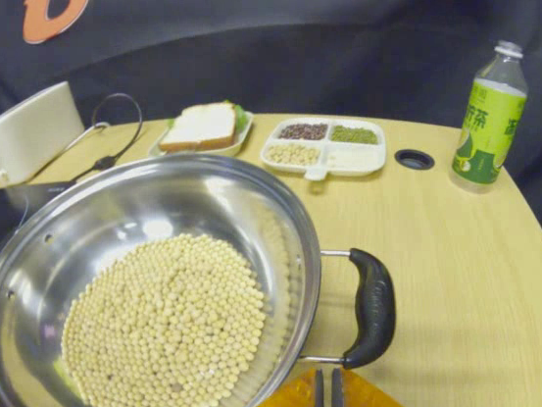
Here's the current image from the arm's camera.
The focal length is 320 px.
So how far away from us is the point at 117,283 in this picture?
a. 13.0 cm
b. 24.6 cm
b
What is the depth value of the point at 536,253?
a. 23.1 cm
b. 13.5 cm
a
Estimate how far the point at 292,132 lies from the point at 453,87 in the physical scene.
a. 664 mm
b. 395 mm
b
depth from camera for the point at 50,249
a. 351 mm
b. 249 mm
b
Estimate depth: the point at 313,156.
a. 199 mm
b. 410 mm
b
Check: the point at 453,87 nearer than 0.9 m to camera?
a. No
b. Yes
b
